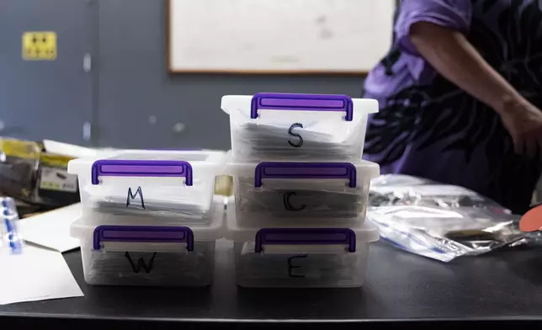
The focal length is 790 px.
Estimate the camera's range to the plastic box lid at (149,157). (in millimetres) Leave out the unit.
958

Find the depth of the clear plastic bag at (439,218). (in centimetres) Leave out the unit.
111.6

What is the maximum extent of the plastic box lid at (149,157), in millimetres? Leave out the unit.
190

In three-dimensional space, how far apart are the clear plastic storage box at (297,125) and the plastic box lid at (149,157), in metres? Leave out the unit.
0.197

